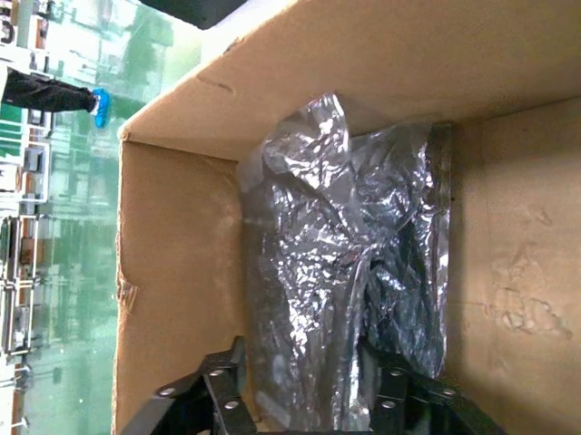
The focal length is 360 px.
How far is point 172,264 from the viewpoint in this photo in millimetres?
263

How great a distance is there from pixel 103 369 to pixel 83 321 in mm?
684

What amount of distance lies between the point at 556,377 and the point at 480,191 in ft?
0.362

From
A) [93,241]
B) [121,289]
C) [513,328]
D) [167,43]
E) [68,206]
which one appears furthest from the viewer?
[68,206]

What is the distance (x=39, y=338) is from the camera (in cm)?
464.1

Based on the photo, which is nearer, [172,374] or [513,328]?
[513,328]

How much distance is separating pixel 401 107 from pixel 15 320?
5.987 metres

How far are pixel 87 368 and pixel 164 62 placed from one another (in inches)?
106.29

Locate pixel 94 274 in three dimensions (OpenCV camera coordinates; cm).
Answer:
(-173.0, 52.2, 316.8)

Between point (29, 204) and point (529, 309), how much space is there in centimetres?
578.8

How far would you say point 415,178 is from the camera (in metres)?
0.215

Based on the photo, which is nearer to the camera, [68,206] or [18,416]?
[68,206]

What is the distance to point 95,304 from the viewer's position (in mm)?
3092

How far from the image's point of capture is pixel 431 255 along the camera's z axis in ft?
0.696

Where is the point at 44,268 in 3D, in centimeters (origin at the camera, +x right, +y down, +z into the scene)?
(-324.5, 70.5, 470.4)

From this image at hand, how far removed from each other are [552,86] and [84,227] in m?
3.938

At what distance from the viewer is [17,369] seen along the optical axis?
4.752 meters

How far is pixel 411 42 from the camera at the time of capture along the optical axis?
0.138 metres

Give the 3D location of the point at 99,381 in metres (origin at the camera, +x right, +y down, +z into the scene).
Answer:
(-1.555, 1.370, 2.904)

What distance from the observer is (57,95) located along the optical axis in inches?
123.52

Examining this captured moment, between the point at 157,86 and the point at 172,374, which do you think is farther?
the point at 157,86

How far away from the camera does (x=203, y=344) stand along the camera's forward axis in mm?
276

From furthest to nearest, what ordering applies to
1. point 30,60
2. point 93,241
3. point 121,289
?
point 30,60 → point 93,241 → point 121,289
